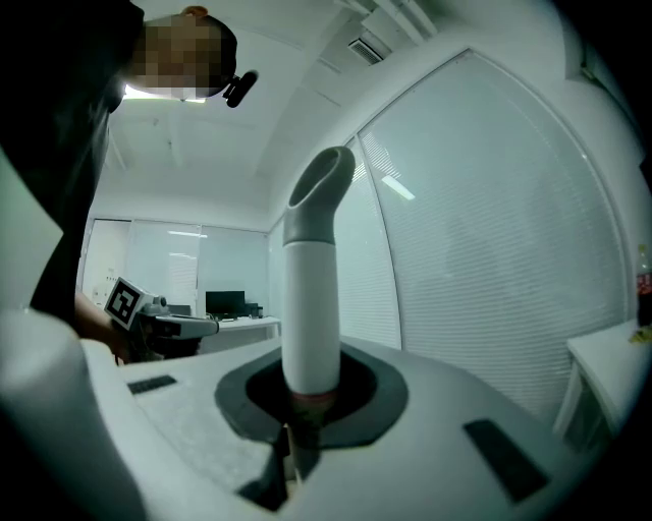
estimated depth of the spot at pixel (247, 214): 2.71 m
the spot at pixel (456, 326) distance to camera: 0.54 m
lens-to-spot at pixel (386, 186) distance: 0.89 m
the spot at pixel (222, 343) depth: 2.07 m
the spot at pixel (229, 311) to the spot at pixel (232, 305) dist: 0.11 m
